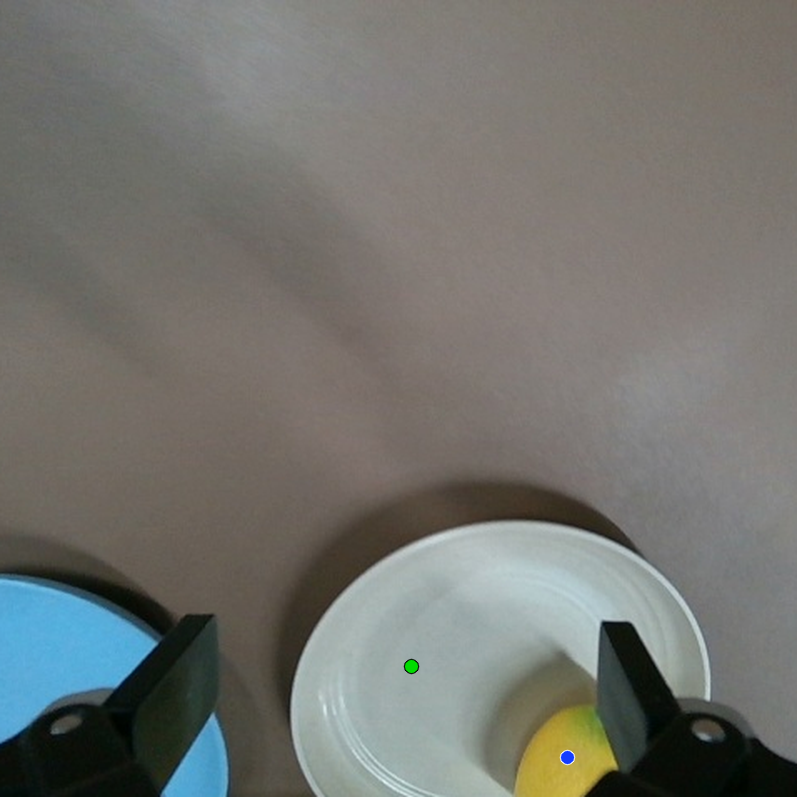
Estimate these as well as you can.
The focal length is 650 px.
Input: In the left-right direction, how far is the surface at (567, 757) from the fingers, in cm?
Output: right: 6.2 cm
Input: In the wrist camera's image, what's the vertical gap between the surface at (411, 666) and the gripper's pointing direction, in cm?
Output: down: 7.4 cm
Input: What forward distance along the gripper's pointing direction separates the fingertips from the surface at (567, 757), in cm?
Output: roughly 11.2 cm
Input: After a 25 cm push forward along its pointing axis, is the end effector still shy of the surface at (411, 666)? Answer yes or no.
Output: no
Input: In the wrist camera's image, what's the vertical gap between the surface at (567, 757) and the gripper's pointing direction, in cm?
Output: down: 10.3 cm
